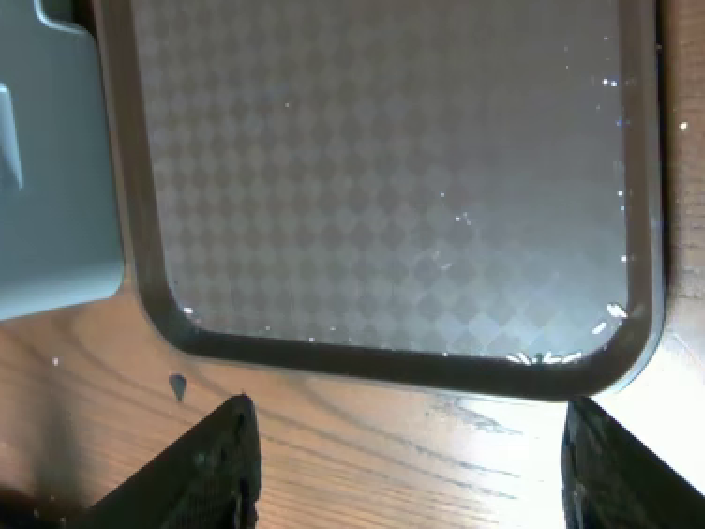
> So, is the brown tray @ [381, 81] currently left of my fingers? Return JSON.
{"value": true}
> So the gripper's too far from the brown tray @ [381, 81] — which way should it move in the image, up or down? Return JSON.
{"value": "up"}
